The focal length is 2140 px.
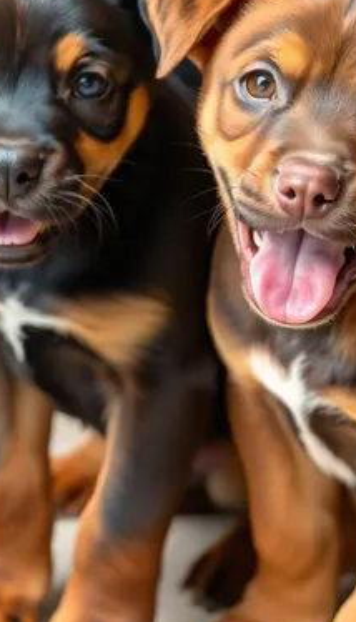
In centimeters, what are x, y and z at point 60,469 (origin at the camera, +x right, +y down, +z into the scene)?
(-18, 24, 326)

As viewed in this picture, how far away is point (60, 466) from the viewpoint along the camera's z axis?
3.27m

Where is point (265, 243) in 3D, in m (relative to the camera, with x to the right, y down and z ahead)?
(0.10, -0.08, 2.40)

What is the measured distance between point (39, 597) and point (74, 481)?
1.08 ft

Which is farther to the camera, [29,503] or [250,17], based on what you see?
[29,503]

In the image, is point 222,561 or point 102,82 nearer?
point 102,82

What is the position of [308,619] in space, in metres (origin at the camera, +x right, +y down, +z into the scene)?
(0.17, 0.41, 2.85)

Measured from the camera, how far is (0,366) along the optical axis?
9.29 feet

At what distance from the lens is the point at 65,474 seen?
10.6ft

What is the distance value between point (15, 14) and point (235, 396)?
1.86ft

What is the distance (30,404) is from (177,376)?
0.26m

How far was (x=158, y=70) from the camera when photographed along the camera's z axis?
8.09 ft

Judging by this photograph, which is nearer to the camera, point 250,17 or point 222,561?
point 250,17

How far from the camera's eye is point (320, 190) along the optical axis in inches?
89.1

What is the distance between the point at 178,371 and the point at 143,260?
15 cm

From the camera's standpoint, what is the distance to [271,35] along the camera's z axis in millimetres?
2378

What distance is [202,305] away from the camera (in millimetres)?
2698

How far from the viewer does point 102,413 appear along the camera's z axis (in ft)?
9.13

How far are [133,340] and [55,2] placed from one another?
427 mm

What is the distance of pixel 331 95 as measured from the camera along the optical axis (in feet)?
7.65

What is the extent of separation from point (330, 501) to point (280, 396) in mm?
249
